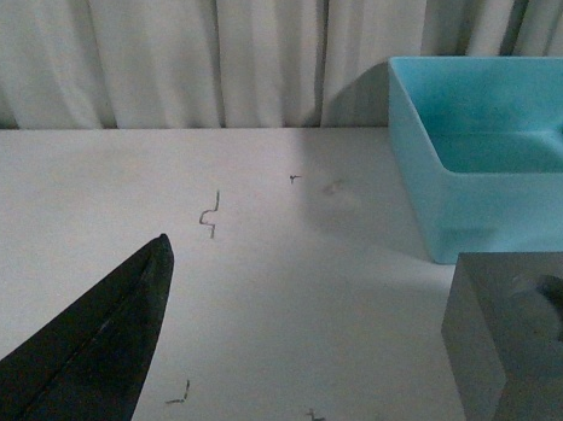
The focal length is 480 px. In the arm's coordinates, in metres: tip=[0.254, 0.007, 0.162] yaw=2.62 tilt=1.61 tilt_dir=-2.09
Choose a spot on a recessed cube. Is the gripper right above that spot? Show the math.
Recessed cube: pixel (522, 338)
Where the gripper would land: below the image
Error right in the image ≈ 0.111 m
Error up in the image ≈ 0.100 m
Image right, in the arm's axes = (cos(yaw), sin(yaw)) = (cos(2.62), sin(2.62)) = (-0.867, 0.498)
Image up, in the arm's axes = (-sin(yaw), cos(yaw)) = (-0.498, -0.867)
Move = error right * image right + error up * image up = 0.111 * (-0.867, 0.498) + 0.100 * (-0.498, -0.867) = (-0.146, -0.031) m
Target = tip + move = (0.254, 0.007) + (-0.146, -0.031) = (0.108, -0.024) m
Length of the move = sqrt((-0.146)^2 + (-0.031)^2) = 0.149 m
Lined up (within 0.02 m)? 0.149 >= 0.02, so no
